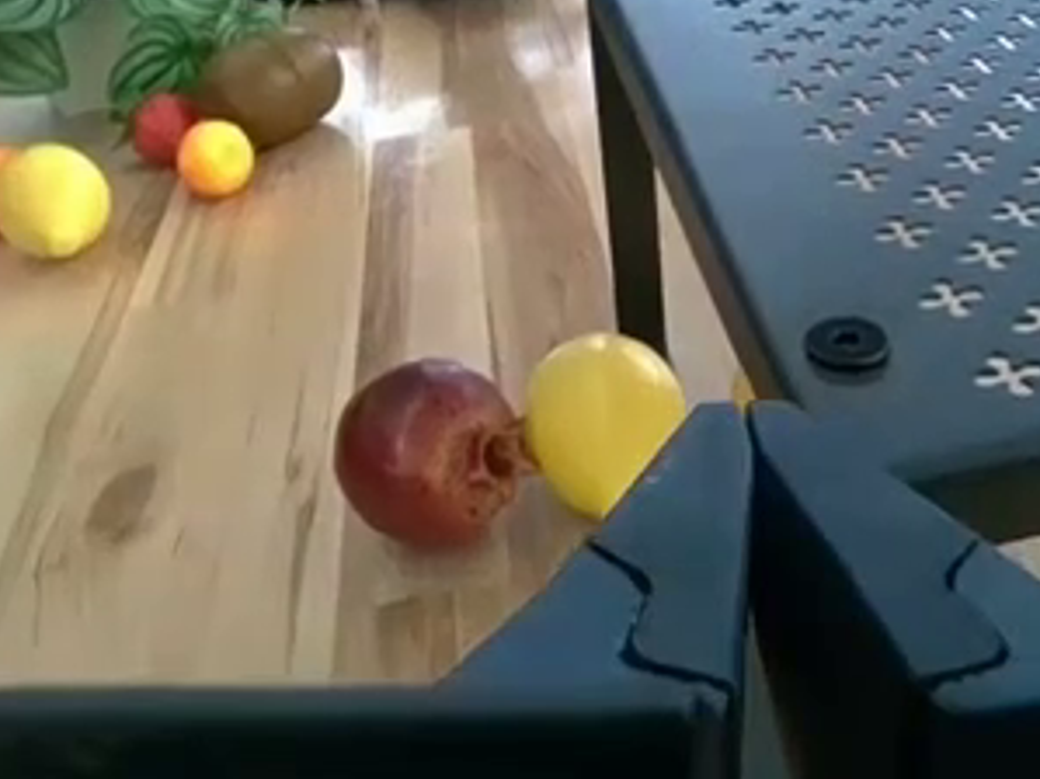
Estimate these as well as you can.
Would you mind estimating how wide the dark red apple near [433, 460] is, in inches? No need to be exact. about 2 inches
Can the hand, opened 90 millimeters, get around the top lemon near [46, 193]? yes
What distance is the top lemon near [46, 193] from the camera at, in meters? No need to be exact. about 0.46 meters
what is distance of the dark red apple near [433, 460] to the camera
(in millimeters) about 279 millimeters
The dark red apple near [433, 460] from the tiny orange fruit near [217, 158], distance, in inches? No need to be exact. about 11 inches
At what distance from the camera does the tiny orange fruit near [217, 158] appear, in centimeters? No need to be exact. about 50 centimeters
